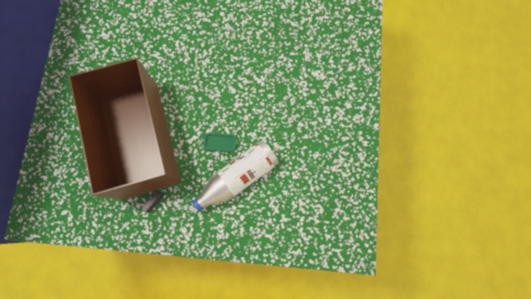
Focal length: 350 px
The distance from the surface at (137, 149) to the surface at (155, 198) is 0.14 metres.
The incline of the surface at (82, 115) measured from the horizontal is 90 deg.
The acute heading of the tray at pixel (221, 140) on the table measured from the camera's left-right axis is 4 deg.
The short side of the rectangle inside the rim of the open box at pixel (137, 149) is 0.15 metres.
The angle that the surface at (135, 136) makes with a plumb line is 90 deg.
